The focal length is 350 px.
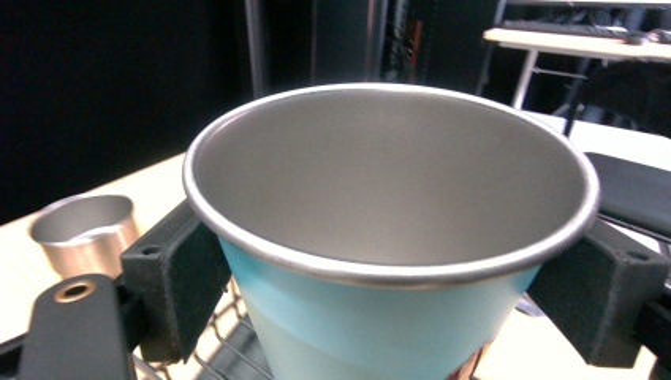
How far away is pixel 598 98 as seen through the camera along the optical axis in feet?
2.636

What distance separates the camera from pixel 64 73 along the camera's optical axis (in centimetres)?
95.7

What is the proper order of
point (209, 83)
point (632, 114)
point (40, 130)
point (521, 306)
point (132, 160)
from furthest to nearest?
point (209, 83)
point (132, 160)
point (40, 130)
point (632, 114)
point (521, 306)

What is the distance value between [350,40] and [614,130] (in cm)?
122.0

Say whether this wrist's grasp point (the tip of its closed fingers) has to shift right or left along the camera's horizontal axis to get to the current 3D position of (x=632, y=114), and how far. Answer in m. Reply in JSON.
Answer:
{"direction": "right", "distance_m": 0.687}

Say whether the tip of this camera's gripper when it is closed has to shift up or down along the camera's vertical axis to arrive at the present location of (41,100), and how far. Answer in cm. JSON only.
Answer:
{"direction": "up", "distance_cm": 24.8}

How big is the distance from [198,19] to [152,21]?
0.208m

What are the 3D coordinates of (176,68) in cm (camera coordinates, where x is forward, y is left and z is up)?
(127.8, 59.2, 45.1)

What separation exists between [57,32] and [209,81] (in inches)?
21.94

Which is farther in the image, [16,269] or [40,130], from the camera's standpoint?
[40,130]

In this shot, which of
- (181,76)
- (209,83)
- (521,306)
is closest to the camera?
(521,306)

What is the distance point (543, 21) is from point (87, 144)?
187.1 centimetres

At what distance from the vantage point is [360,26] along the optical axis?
136.0cm

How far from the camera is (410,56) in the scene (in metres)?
2.107

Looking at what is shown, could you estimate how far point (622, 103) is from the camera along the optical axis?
2.603 feet

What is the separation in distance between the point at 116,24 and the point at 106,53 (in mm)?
93

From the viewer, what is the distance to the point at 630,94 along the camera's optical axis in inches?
30.60

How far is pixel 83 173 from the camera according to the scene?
3.491ft

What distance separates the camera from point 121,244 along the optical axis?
294mm

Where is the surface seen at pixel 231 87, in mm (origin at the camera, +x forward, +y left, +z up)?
(1556, 467, 461)

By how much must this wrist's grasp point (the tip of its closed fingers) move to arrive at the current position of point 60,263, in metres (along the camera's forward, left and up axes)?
(0.168, 0.234, -0.054)

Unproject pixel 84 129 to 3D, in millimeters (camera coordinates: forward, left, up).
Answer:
(1038, 761, 184)

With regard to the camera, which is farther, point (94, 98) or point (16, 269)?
point (94, 98)

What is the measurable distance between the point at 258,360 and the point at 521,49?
71.44 inches

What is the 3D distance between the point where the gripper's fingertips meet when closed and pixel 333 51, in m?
1.422

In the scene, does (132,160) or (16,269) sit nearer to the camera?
(16,269)

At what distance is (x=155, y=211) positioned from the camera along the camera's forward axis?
451mm
